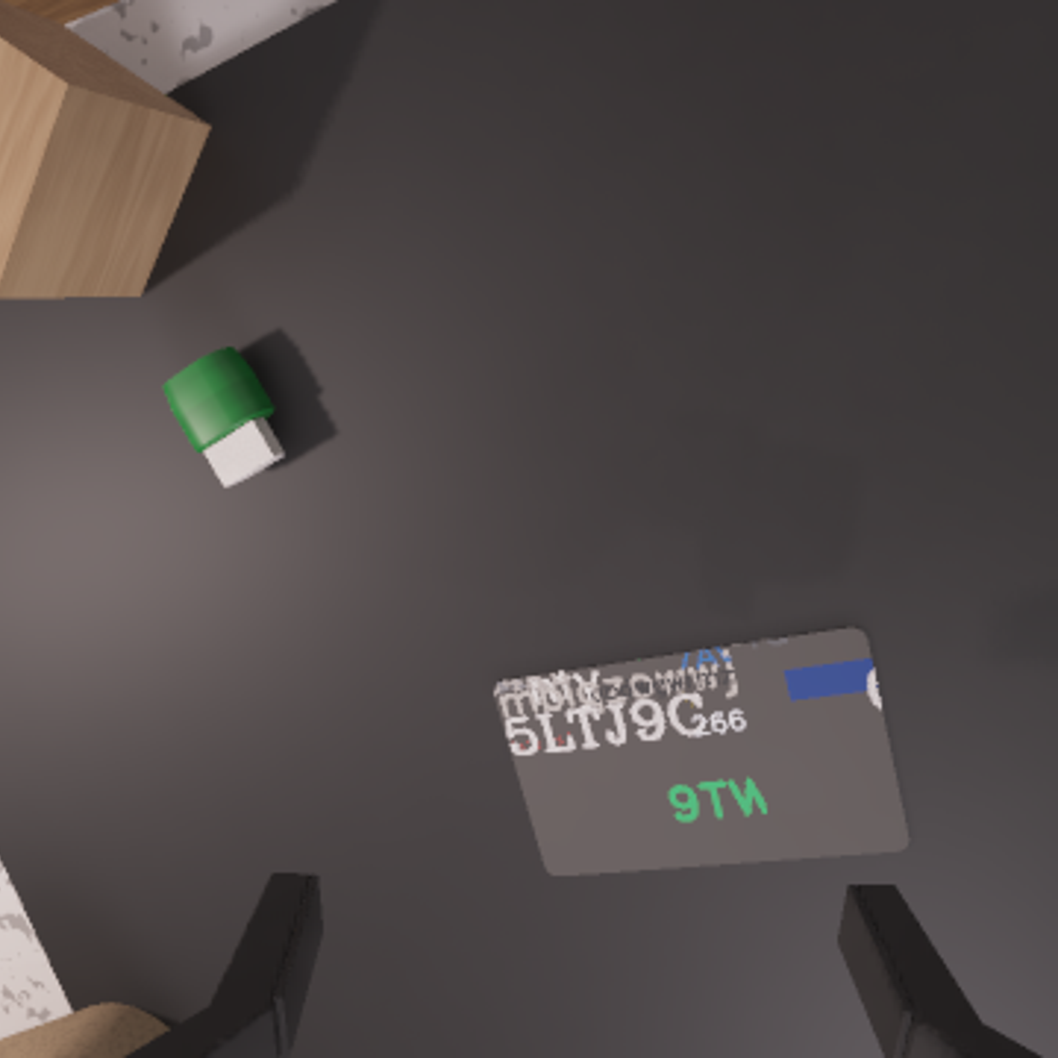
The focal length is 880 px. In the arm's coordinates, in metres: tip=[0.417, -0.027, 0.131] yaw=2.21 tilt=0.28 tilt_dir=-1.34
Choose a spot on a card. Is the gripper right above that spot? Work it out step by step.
Card: at (706, 756)
Where the gripper would land: (641, 701)
Error right in the image: about 0.015 m
Error up in the image: about -0.011 m
Image right, in the arm's axes = (cos(yaw), sin(yaw)) = (cos(2.21), sin(2.21)) = (-0.597, 0.803)
Image up, in the arm's axes = (-sin(yaw), cos(yaw)) = (-0.803, -0.597)
Move = error right * image right + error up * image up = 0.015 * (-0.597, 0.803) + (-0.011) * (-0.803, -0.597) = (0.000, 0.019) m
Target = tip + move = (0.417, -0.027) + (0.000, 0.019) = (0.417, -0.008) m
Length of the move = sqrt(0.000^2 + 0.019^2) = 0.019 m
Lined up (within 0.02 m)? 0.019 < 0.02, so yes
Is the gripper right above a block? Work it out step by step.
Block: at (13, 148)
Where the gripper would land: (641, 701)
Error right in the image: about -0.117 m
Error up in the image: about 0.117 m
Image right, in the arm's axes = (cos(yaw), sin(yaw)) = (cos(2.21), sin(2.21)) = (-0.597, 0.803)
Image up, in the arm's axes = (-sin(yaw), cos(yaw)) = (-0.803, -0.597)
Move = error right * image right + error up * image up = -0.117 * (-0.597, 0.803) + 0.117 * (-0.803, -0.597) = (-0.024, -0.164) m
Target = tip + move = (0.417, -0.027) + (-0.024, -0.164) = (0.393, -0.191) m
Length of the move = sqrt((-0.024)^2 + (-0.164)^2) = 0.166 m
Lined up (within 0.02 m)? 0.166 >= 0.02, so no
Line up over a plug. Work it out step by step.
Plug: at (224, 415)
Where the gripper would land: (641, 701)
Error right in the image: about -0.096 m
Error up in the image: about 0.064 m
Image right, in the arm's axes = (cos(yaw), sin(yaw)) = (cos(2.21), sin(2.21)) = (-0.597, 0.803)
Image up, in the arm's axes = (-sin(yaw), cos(yaw)) = (-0.803, -0.597)
Move = error right * image right + error up * image up = -0.096 * (-0.597, 0.803) + 0.064 * (-0.803, -0.597) = (0.006, -0.115) m
Target = tip + move = (0.417, -0.027) + (0.006, -0.115) = (0.423, -0.142) m
Length of the move = sqrt(0.006^2 + (-0.115)^2) = 0.115 m
Lined up before moving (within 0.02 m)? 0.115 >= 0.02, so no
